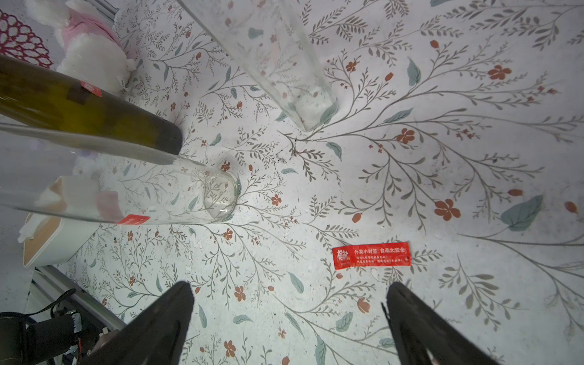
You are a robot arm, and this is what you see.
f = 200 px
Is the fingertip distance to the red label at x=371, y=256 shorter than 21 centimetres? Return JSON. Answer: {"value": true}
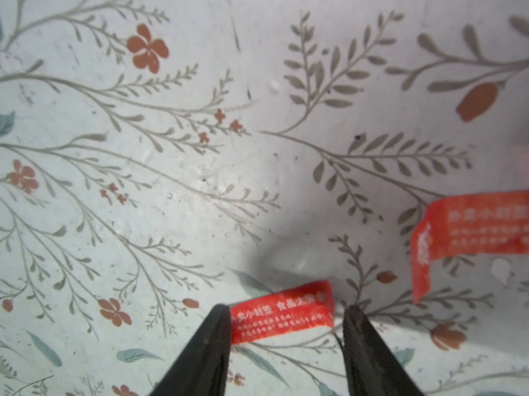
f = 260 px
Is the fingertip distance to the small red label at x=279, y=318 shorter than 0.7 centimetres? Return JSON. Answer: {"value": false}
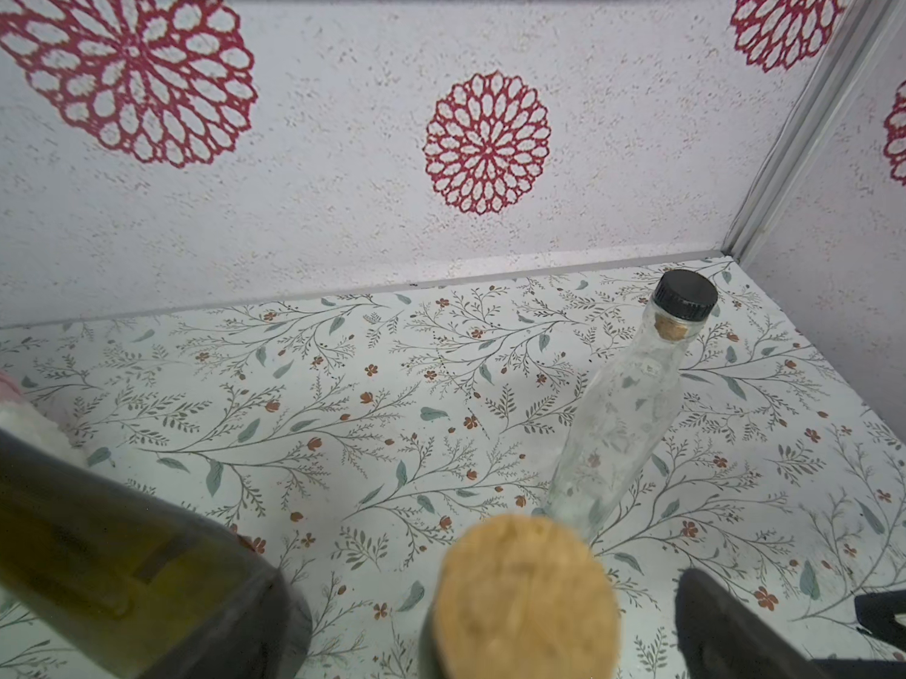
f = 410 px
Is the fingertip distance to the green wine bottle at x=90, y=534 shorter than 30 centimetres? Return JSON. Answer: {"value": true}
